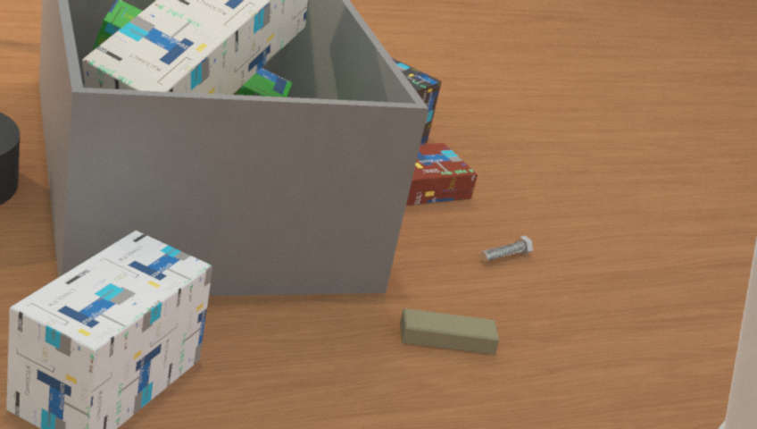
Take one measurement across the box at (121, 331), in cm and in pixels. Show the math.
Physical size ~ 15.2 cm
Endpoints: (7, 402), (210, 277)
Size in pixels = sqrt((210 - 7)**2 + (402 - 277)**2) = 238 px
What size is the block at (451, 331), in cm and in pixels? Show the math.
Physical size ~ 7.8 cm
Endpoints: (400, 325), (498, 337)
Size in pixels = sqrt((498 - 400)**2 + (337 - 325)**2) = 99 px
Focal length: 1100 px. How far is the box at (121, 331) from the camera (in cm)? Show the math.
Distance = focal length * physical size / size in pixels = 1100 * 15.2 / 238 = 70.3 cm
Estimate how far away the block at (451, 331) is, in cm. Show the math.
Distance = focal length * physical size / size in pixels = 1100 * 7.8 / 99 = 86.7 cm
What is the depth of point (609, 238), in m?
1.074
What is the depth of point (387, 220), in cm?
87.7
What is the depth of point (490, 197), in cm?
110.1
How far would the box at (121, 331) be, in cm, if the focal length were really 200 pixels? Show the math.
Distance = focal length * physical size / size in pixels = 200 * 15.2 / 238 = 12.8 cm
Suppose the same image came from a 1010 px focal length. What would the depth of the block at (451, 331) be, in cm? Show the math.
Distance = focal length * physical size / size in pixels = 1010 * 7.8 / 99 = 79.6 cm
